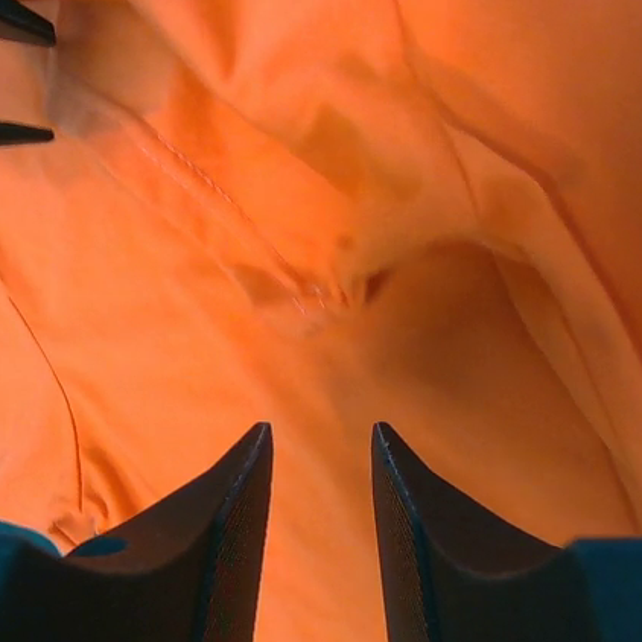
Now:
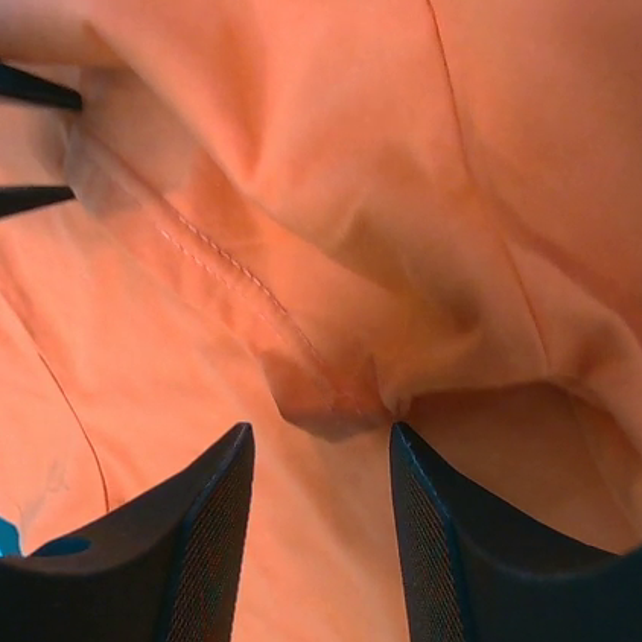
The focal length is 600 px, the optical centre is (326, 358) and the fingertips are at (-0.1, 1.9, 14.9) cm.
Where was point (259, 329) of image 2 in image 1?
[229, 241]
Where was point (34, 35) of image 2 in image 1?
out of view
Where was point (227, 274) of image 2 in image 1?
[200, 191]
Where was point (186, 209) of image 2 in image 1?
[163, 128]
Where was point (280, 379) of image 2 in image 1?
[249, 288]
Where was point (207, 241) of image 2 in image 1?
[183, 158]
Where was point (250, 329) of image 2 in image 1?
[221, 242]
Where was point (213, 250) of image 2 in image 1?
[188, 167]
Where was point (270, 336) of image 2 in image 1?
[239, 248]
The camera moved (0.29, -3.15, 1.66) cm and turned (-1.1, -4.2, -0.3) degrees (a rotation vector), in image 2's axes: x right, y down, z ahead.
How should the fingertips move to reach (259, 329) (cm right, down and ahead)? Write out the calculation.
Same point in image 1: (229, 241)
Lens distortion: small
Corrected for the turn = (229, 241) rotated by (1.1, 4.2, 0.3) degrees = (274, 230)
Disparity in y = 230 - 329 = -99 px
Pixels from centre = 230 - 358 = -128 px
Depth = (focal length * move down - pixels from centre * move ahead) / disparity = (600 * (-3.15) - (-128) * 1.66) / (-99) = (-1890 - (-212.48)) / (-99) = -1677.52 / (-99) = 16.9 cm
Right of the camera = (x - centre x) * depth / focal length = (259 - 326) * 16.9 / 600 = -1.9 cm
Down from the camera = (y - centre y) * depth / focal length = (329 - 358) * 16.9 / 600 = -0.8 cm
From the fingertips = (right, down, depth) - fingertips = (-1.9, -0.8, 16.9) - (-0.1, 1.9, 14.9) = (-1.8, -2.7, 2.0) cm
Would closing now pinch that exact spot? no
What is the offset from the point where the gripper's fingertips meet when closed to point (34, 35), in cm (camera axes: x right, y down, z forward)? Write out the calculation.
Same point in image 1: out of view, so can't triangulate
Depth by eye ≈ 14.3 cm
Right of the camera ≈ -7.1 cm
Down from the camera ≈ -7.8 cm
From the fingertips = (right, down, depth) - fingertips = (-7.1, -7.8, 14.3) - (-0.1, 1.9, 14.9) = (-7.0, -9.7, -0.6) cm
Would closing now pinch that exact spot? no
